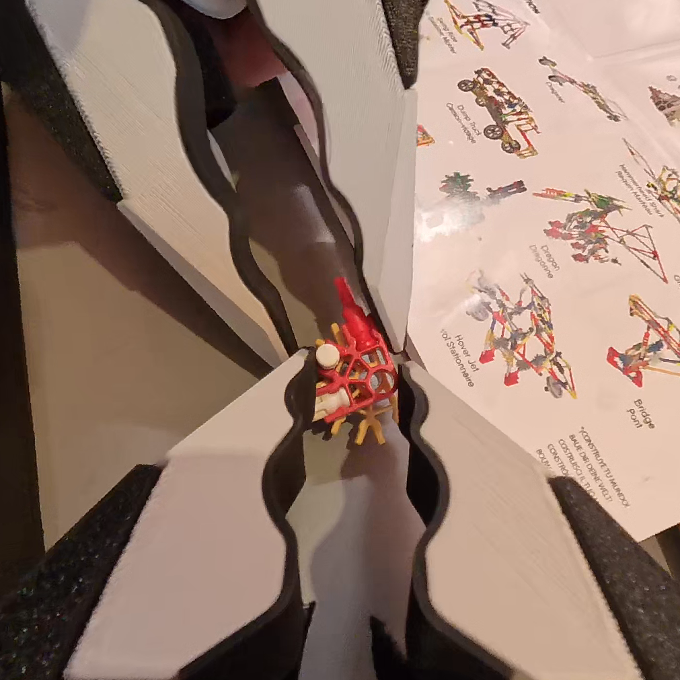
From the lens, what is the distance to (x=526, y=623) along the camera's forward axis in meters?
0.064

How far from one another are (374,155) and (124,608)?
0.108 m

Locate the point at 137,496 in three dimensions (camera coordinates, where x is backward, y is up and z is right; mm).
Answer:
(-87, -26, -33)

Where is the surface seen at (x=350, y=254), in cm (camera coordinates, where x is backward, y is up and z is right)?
(-20.1, 2.9, 0.4)

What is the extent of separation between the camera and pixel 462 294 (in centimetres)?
17.9

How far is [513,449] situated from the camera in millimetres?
98

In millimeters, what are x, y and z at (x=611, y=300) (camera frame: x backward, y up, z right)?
(-178, 12, 90)

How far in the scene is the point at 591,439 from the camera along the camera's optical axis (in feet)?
0.508

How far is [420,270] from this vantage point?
183 mm

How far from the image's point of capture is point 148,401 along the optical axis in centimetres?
16.6

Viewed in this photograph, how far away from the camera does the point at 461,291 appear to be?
0.589ft

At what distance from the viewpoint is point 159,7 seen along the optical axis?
126 mm

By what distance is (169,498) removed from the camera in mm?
86
